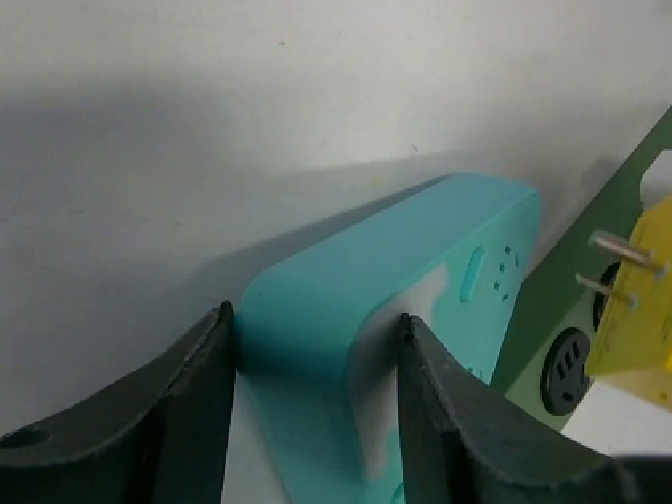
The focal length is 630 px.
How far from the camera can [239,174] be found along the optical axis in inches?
7.14

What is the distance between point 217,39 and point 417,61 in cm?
8.0

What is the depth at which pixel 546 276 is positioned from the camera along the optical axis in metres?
0.279

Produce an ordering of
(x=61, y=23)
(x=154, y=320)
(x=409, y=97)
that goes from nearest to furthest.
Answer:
(x=61, y=23) < (x=154, y=320) < (x=409, y=97)

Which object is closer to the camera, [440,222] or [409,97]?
[440,222]

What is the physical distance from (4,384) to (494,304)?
0.147 metres

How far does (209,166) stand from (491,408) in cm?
11.3

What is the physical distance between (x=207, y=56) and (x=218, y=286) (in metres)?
0.064

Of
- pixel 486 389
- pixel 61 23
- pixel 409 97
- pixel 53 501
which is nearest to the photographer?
pixel 53 501

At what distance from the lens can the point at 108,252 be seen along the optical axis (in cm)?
15.9

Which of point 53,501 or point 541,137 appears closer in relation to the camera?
point 53,501

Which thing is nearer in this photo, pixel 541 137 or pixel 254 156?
pixel 254 156

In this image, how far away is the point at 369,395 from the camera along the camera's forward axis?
0.149m

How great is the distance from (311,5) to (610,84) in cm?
18.7

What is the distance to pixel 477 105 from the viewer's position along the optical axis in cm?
24.5

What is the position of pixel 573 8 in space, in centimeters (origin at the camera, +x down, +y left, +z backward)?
(-11.0, -10.8, -28.1)

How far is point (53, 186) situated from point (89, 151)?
0.012 m

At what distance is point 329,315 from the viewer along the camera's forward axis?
141mm

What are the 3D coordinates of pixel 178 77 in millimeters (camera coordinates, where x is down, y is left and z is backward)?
(-46, 41, -166)

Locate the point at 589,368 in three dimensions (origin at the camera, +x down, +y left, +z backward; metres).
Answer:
(0.035, -0.077, -0.189)

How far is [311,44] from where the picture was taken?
0.629 feet

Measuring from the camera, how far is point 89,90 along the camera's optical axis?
0.152 meters

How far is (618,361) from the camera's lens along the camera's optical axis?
170 millimetres
